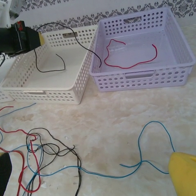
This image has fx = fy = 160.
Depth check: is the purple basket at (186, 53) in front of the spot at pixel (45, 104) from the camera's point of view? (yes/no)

Yes.

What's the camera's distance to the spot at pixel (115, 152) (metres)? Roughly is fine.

0.36

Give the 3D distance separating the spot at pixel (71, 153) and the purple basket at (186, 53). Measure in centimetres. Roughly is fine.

38

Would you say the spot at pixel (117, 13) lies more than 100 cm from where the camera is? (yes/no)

No.

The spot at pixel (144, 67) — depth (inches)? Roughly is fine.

20

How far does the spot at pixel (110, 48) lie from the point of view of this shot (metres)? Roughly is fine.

0.63

